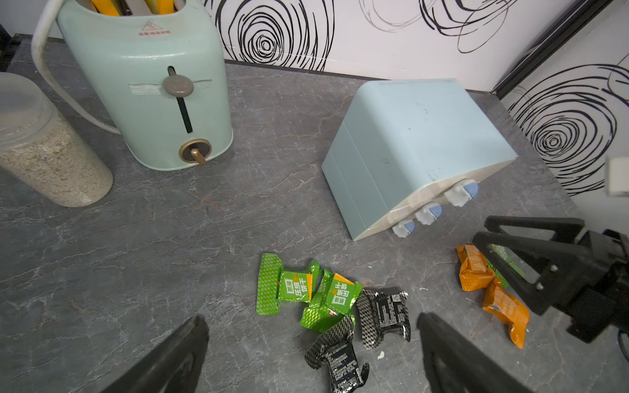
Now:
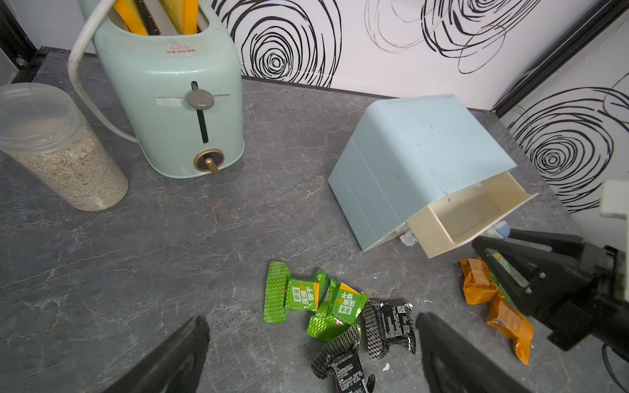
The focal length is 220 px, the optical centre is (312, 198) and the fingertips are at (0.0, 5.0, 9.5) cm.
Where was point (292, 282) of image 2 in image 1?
[285, 273]
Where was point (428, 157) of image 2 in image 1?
[422, 142]
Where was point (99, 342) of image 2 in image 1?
[88, 339]
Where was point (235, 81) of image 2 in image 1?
[217, 65]
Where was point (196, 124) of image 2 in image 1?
[177, 113]
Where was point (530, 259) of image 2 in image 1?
[539, 252]
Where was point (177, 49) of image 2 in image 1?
[150, 31]
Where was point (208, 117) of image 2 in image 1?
[190, 105]
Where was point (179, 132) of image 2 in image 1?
[159, 122]
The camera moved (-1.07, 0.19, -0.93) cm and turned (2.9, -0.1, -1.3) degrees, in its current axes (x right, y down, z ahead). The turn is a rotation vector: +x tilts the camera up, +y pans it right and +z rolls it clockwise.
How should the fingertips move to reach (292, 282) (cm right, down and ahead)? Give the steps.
In image 1: (285, 273)
Lens distortion: small
Without the rotation = (285, 273) rotated by (-2.9, 0.1, 1.3) degrees = (283, 285)
Shift in x = 283 - 292 = -9 px, too small to triangulate
Estimated depth ~ 28.2 cm
Right of the camera ~ -2.5 cm
Down from the camera ~ 10.1 cm
Offset = (right, down, depth) - fingertips = (-2.5, 10.1, 28.2) - (0.0, 5.0, 9.5) = (-2.5, 5.1, 18.7) cm
Between the fingers? no
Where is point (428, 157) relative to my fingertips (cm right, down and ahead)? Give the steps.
In image 1: (422, 142)
Lens distortion: small
Without the rotation = (422, 142) rotated by (-2.9, 0.1, 1.3) degrees = (422, 156)
Shift in x = 422 - 428 = -6 px, too small to triangulate
Estimated depth ~ 23.9 cm
Right of the camera ~ 12.7 cm
Down from the camera ~ -4.2 cm
Offset = (right, down, depth) - fingertips = (12.7, -4.2, 23.9) - (0.0, 5.0, 9.5) = (12.7, -9.2, 14.4) cm
Between the fingers? no
